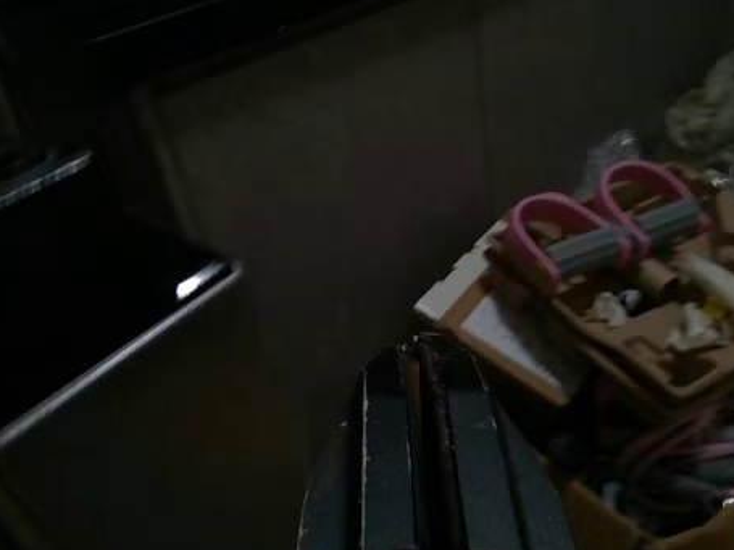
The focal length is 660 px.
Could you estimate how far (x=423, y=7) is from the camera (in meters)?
0.766

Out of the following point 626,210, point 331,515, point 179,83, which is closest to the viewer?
point 331,515

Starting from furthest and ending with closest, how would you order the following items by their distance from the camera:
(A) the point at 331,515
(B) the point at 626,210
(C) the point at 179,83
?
(B) the point at 626,210 > (C) the point at 179,83 > (A) the point at 331,515

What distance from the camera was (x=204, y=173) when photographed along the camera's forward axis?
630mm

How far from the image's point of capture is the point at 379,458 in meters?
0.079

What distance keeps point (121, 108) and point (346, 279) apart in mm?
349

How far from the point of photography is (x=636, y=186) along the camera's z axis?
2.667ft

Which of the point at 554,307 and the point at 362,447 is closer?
the point at 362,447

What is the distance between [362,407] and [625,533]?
0.638 metres

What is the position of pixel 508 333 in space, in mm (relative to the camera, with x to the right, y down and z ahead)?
(170, 69, 788)

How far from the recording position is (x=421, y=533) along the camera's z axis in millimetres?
71

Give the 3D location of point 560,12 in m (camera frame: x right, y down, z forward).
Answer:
(0.276, -0.377, 0.917)

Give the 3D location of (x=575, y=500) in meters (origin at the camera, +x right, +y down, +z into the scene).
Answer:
(0.209, 0.227, 0.664)

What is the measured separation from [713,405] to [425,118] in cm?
45.8

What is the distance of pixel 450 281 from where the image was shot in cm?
82.1

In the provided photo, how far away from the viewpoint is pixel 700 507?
670 mm

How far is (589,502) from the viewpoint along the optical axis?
65.2cm

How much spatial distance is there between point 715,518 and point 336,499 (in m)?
0.690

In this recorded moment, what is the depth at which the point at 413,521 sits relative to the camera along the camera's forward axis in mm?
71

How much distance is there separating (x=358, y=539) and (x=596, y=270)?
0.744 meters

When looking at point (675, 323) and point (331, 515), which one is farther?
point (675, 323)

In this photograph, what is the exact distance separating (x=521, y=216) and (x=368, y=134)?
0.676 feet

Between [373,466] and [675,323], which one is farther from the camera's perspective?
[675,323]
